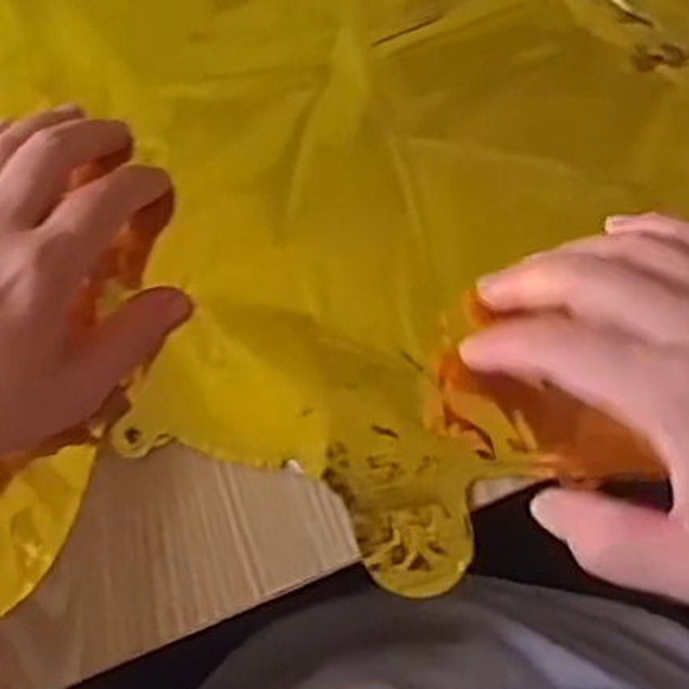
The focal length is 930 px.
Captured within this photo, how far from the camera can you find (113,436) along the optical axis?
339 millimetres

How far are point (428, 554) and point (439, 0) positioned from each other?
21.9cm

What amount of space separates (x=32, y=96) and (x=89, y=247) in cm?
9.5

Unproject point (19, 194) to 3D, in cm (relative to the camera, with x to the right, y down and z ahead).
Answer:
(-11.1, -5.1, 30.3)

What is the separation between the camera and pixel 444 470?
34.5 cm

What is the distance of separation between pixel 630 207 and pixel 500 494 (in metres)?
0.123

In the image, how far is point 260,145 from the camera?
36.5 centimetres

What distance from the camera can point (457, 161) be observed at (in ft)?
1.215

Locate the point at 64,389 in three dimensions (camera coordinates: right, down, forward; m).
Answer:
(-0.095, 0.015, 0.308)

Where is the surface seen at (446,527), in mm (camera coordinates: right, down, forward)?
(34, 63, 342)

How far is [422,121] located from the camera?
0.370 meters

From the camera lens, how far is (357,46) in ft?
1.220

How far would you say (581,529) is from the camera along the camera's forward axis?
301 millimetres

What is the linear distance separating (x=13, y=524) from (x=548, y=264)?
20.9cm

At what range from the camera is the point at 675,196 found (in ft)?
1.239

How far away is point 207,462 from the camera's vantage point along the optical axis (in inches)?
13.50

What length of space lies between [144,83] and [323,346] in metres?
0.130

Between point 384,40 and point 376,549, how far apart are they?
19.8 centimetres
